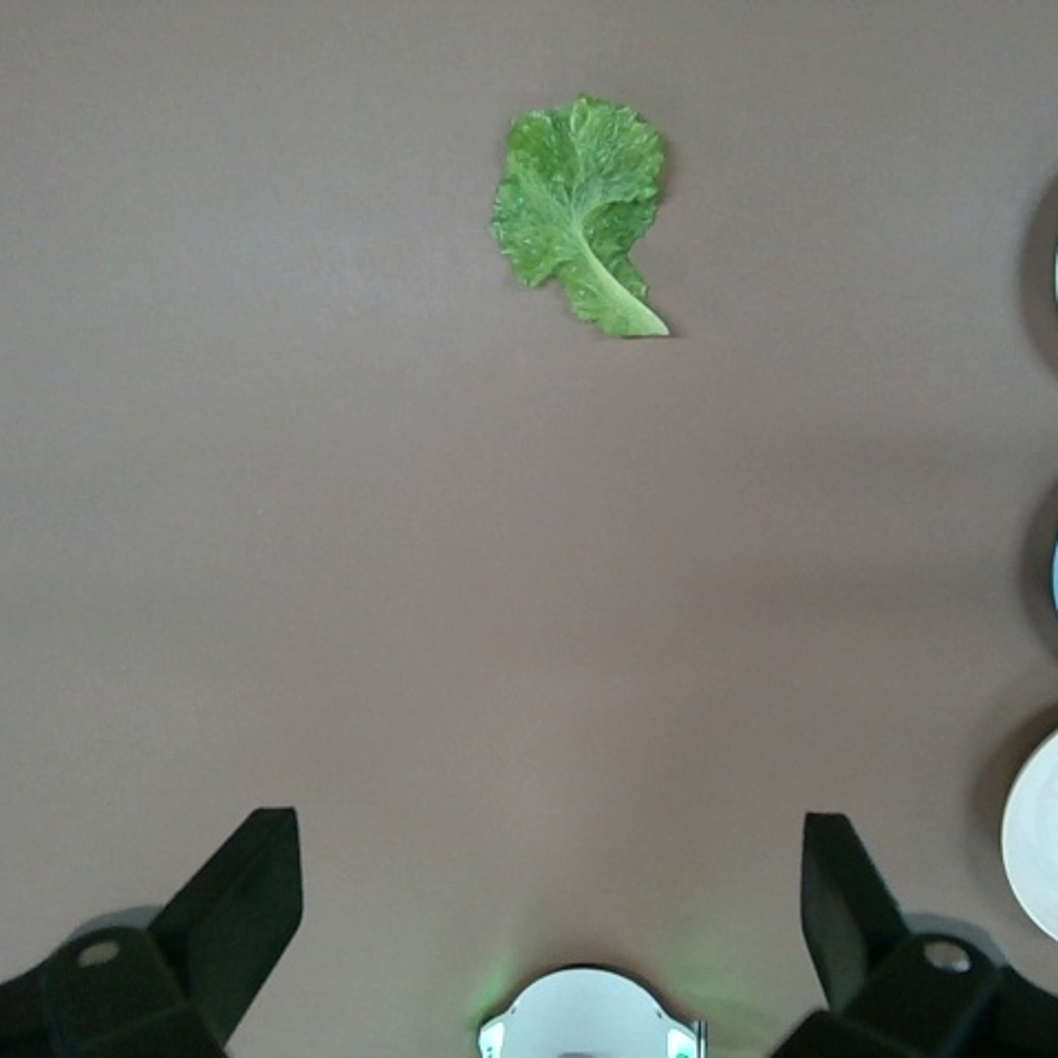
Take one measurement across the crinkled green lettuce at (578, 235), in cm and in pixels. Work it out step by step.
Physical span ≈ 14.1 cm
Edge pixels: (575, 102), (580, 318)
Span in pixels = √((580 - 575)² + (318 - 102)²) = 216 px
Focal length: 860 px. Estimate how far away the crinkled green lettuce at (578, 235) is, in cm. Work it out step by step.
Distance = focal length · physical span / span in pixels = 860 · 14.1 / 216 = 56.1 cm
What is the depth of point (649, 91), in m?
0.571
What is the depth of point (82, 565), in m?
0.670
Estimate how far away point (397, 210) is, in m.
0.597
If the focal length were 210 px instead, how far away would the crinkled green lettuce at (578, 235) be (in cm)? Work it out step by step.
Distance = focal length · physical span / span in pixels = 210 · 14.1 / 216 = 13.7 cm
